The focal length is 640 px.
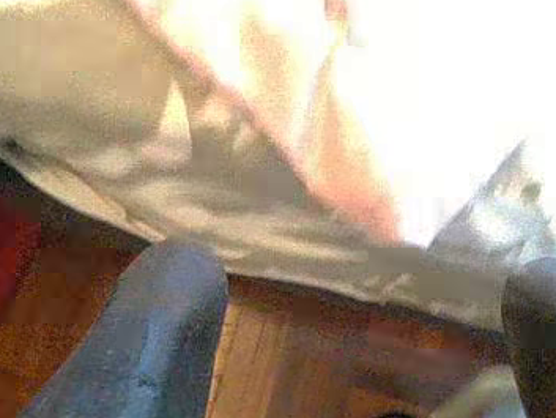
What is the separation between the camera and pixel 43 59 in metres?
0.265

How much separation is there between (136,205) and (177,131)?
0.282 feet

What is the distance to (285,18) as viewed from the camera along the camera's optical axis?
0.226m

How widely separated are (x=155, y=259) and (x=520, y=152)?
190mm

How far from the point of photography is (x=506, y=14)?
0.721 feet

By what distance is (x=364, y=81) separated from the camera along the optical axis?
0.223 meters

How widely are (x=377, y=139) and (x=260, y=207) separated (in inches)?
3.54

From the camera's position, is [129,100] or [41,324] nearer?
[129,100]

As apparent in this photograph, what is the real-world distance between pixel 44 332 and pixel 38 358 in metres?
0.028

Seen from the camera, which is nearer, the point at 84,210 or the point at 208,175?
the point at 208,175

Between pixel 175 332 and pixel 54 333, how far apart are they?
25.36 inches

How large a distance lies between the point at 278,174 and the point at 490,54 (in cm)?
9.5

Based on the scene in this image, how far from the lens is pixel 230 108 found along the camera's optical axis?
0.814 feet

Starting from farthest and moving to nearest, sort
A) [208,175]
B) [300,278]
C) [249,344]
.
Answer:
[249,344], [300,278], [208,175]

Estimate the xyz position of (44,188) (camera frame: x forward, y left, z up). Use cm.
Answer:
(38.0, 13.5, 1.1)

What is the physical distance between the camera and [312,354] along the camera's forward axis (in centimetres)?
64.4

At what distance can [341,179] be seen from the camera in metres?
0.230

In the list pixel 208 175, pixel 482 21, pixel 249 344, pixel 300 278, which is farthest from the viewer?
pixel 249 344

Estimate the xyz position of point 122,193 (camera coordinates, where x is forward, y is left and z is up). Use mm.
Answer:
(331, 79, 7)

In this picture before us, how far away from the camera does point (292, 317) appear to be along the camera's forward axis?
2.148ft

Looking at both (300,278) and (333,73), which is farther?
(300,278)

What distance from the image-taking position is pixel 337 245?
310 millimetres

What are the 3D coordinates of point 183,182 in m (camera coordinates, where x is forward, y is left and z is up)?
(0.298, 0.043, 0.012)
